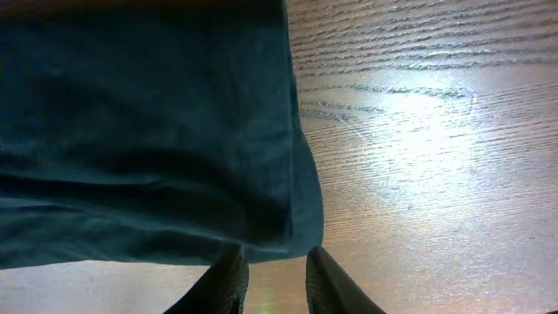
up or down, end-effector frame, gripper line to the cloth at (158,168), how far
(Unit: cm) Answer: 0.8 cm up.
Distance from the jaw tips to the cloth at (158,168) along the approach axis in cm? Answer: 5.1 cm.
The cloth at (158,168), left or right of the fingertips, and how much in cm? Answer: 5.8 cm to the left.
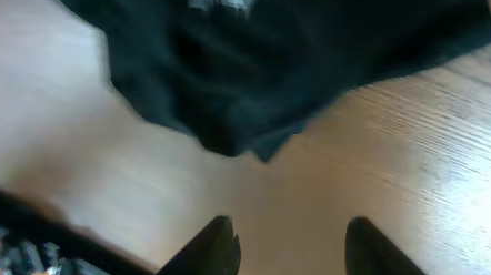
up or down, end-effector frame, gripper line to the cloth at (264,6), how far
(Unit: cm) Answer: 4.5 cm up.
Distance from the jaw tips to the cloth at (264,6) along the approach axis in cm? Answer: 8.3 cm.
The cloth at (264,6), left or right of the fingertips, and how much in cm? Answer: 1.1 cm to the left.
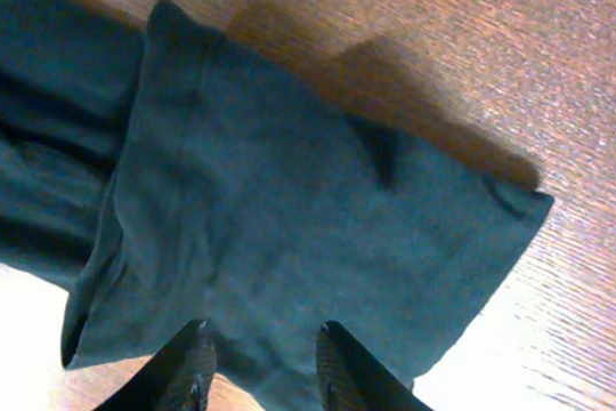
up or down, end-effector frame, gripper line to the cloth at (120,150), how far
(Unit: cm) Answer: 2.4 cm up.
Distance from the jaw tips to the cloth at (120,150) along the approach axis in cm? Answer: 9.1 cm.
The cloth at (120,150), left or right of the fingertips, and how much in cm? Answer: 6.5 cm to the left.
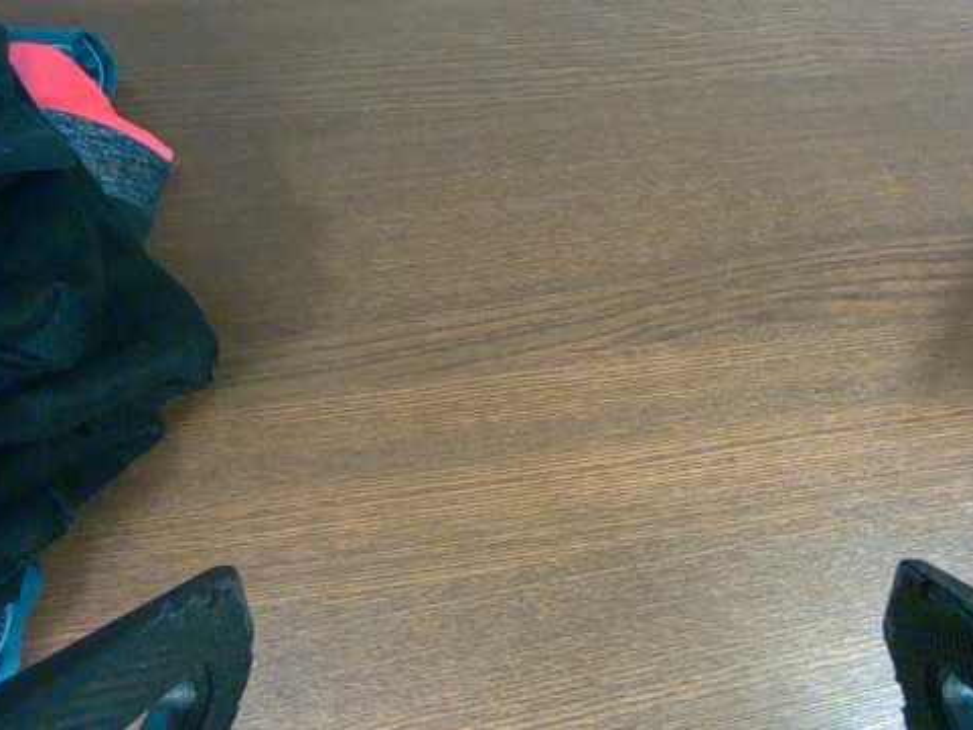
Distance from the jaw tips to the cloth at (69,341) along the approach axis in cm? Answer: 14.2 cm.
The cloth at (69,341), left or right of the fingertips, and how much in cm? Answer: 18.0 cm to the left.
